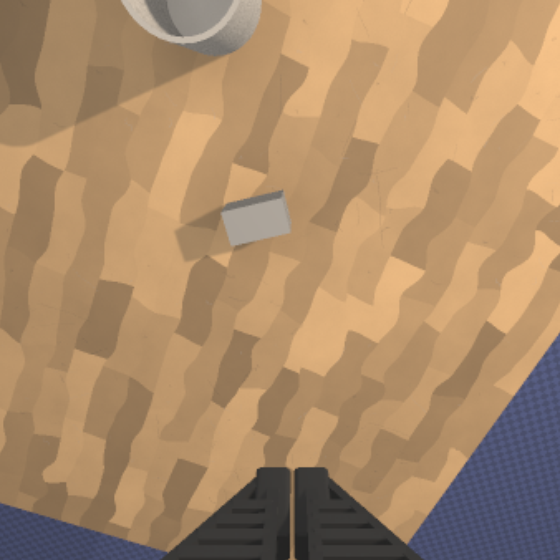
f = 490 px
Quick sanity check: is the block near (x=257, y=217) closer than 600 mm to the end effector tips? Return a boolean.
true
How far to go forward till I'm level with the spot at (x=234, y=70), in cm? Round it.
30
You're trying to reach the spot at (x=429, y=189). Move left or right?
right
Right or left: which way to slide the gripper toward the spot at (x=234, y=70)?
left
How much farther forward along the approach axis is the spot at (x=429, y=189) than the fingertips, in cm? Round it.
30
